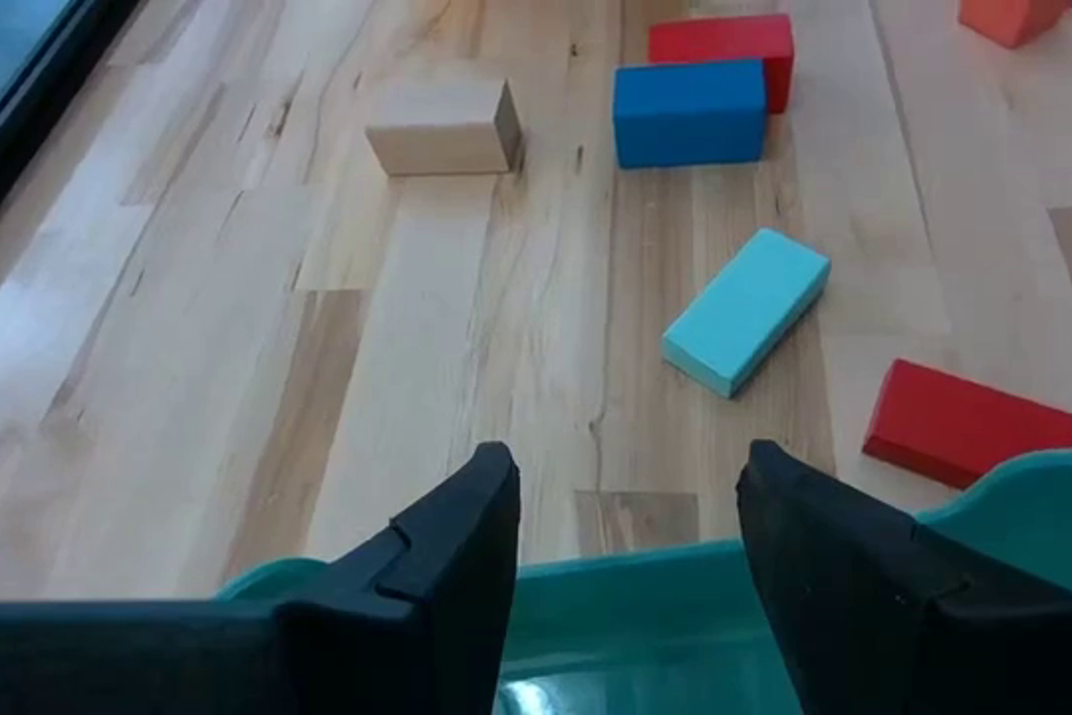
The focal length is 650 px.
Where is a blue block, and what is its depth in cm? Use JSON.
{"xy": [691, 118], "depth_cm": 25.4}
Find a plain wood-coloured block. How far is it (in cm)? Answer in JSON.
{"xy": [445, 130], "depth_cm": 27.3}
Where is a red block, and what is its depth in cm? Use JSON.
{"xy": [951, 426], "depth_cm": 19.0}
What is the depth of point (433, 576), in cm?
6.2
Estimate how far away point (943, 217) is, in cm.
24.4
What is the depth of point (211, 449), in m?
0.242
